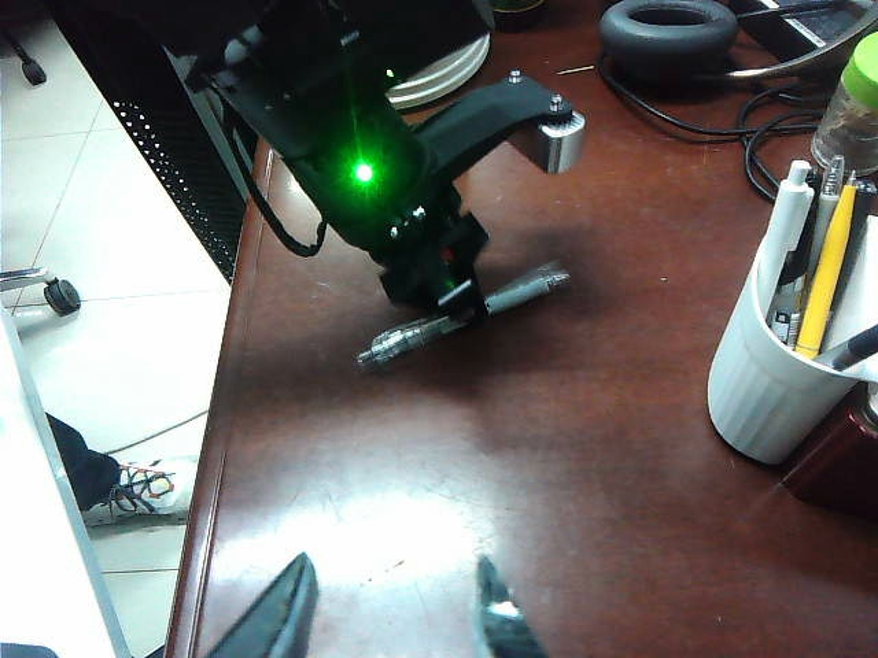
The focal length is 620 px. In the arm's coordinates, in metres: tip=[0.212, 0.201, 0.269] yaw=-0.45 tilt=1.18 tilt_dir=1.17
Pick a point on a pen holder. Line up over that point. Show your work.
Pen holder: at (767, 391)
Going straight down, the gripper lands: below the picture
Offset right in the picture ≈ 0.131 m
Offset up in the picture ≈ 0.118 m
Picture right, in the arm's axes = (cos(yaw), sin(yaw)) = (cos(-0.45), sin(-0.45)) = (0.900, -0.435)
Picture up, in the arm's axes = (-sin(yaw), cos(yaw)) = (0.435, 0.900)
Move = offset right × picture right + offset up × picture up = 0.131 × (0.900, -0.435) + 0.118 × (0.435, 0.900) = (0.169, 0.049) m
Target = tip + move = (0.212, 0.201) + (0.169, 0.049) = (0.381, 0.250) m
Distance to move = √(0.169² + 0.049²) = 0.176 m
Lined up before the move (within 0.02 m)? 0.176 ≥ 0.02, so no
